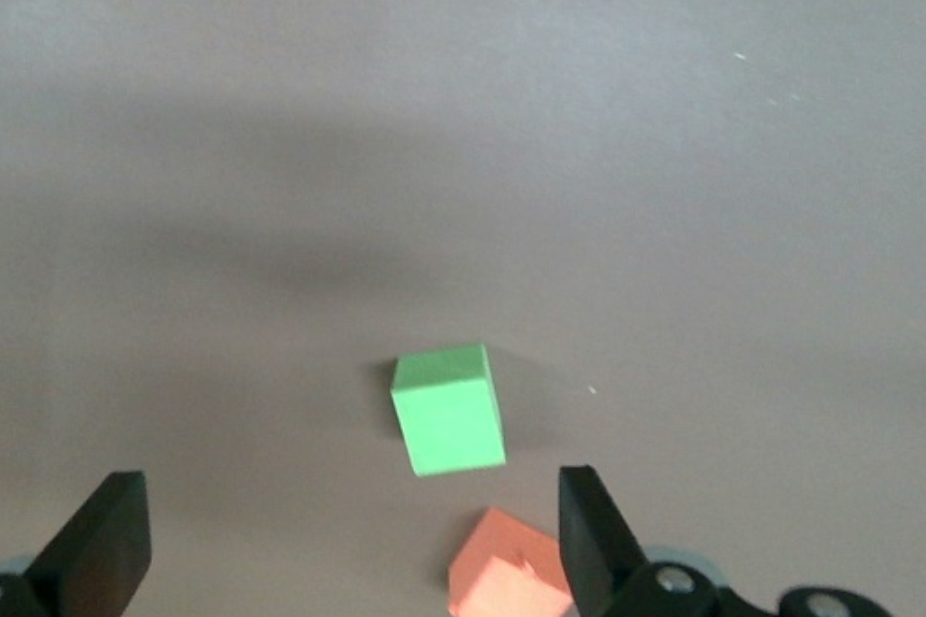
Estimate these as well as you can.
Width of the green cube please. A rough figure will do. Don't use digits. Six centimetres
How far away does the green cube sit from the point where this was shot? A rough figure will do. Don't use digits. Forty-three centimetres
